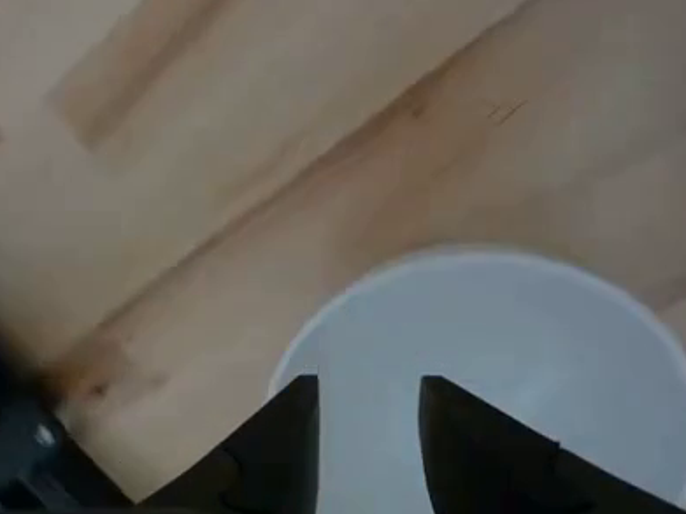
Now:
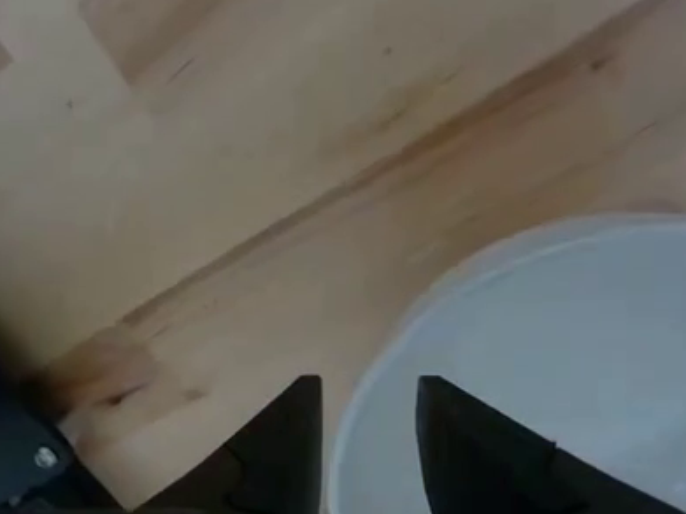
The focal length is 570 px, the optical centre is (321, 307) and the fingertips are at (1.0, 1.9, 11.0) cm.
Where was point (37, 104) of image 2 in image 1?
[25, 167]
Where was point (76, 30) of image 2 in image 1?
[48, 113]
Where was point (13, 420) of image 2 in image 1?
[19, 410]
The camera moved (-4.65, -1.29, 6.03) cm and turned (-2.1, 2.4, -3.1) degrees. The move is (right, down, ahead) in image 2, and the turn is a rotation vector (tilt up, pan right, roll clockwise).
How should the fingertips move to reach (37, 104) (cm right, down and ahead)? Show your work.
Same point in image 1: (25, 167)
Lens distortion: small
Without the rotation = (25, 167) rotated by (2.1, -2.4, 3.1) degrees = (0, 124)
Disparity in x = 0 - 37 = -37 px
Pixels from centre = 0 - 321 = -321 px
Depth = (focal length * move right - pixels from centre * move ahead) / disparity = (570 * (-4.65) - (-321) * 6.03) / (-37) = (-2650.5 - (-1935.63)) / (-37) = -714.87 / (-37) = 19.3 cm
Right of the camera = (x - centre x) * depth / focal length = (37 - 321) * 19.3 / 570 = -9.6 cm
Down from the camera = (y - centre y) * depth / focal length = (104 - 307) * 19.3 / 570 = -6.9 cm
Offset = (right, down, depth) - fingertips = (-9.6, -6.9, 19.3) - (1.0, 1.9, 11.0) = (-10.6, -8.8, 8.3) cm
If I closed now, would that point be between the fingertips? no
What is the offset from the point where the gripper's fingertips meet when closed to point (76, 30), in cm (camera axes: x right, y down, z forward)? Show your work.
Same point in image 1: (48, 113)
Lens distortion: small
Without the rotation = (48, 113) rotated by (2.1, -2.4, 3.1) degrees = (26, 69)
Disparity in x = 26 - 76 = -50 px
Pixels from centre = 26 - 321 = -295 px
Depth = (focal length * move right - pixels from centre * move ahead) / disparity = (570 * (-4.65) - (-295) * 6.03) / (-50) = (-2650.5 - (-1778.85)) / (-50) = -871.65 / (-50) = 17.4 cm
Right of the camera = (x - centre x) * depth / focal length = (76 - 321) * 17.4 / 570 = -7.5 cm
Down from the camera = (y - centre y) * depth / focal length = (30 - 307) * 17.4 / 570 = -8.5 cm
Offset = (right, down, depth) - fingertips = (-7.5, -8.5, 17.4) - (1.0, 1.9, 11.0) = (-8.5, -10.4, 6.4) cm
If I closed now, would that point be between the fingertips? no
